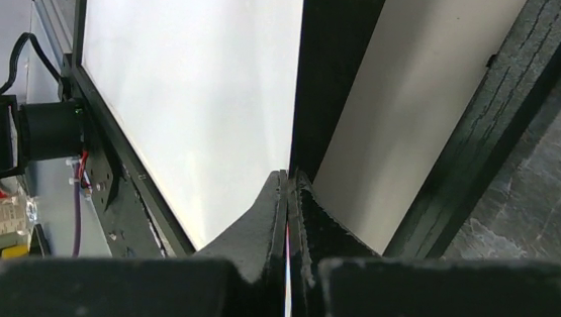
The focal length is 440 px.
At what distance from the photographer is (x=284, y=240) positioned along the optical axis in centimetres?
8.9

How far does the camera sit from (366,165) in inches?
7.50

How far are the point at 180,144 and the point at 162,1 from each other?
0.10 meters

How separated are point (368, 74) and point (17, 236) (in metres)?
0.89

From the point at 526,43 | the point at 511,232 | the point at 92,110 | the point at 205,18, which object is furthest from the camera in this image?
the point at 92,110

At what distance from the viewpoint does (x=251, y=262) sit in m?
0.07

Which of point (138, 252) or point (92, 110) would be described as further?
point (92, 110)

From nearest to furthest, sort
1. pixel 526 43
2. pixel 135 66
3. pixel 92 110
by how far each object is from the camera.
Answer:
1. pixel 526 43
2. pixel 135 66
3. pixel 92 110

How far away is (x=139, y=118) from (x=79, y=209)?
0.26 m

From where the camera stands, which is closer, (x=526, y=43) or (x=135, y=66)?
(x=526, y=43)

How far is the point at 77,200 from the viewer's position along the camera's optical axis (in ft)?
1.86

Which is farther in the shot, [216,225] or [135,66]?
[135,66]

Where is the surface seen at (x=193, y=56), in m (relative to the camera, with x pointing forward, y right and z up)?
(0.284, -0.057, 0.067)

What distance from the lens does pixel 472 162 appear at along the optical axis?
14.6cm

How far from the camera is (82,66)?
1.606 ft

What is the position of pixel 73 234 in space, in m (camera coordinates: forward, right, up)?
(0.627, -0.290, -0.106)

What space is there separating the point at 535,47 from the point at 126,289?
129 mm

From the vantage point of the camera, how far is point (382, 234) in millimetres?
189

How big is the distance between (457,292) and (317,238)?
0.182ft

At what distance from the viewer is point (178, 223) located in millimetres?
337

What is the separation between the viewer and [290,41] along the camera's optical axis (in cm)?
20.4

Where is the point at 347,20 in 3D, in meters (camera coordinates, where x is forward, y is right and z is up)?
(0.185, 0.029, 0.060)

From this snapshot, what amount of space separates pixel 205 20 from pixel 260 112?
0.254 ft
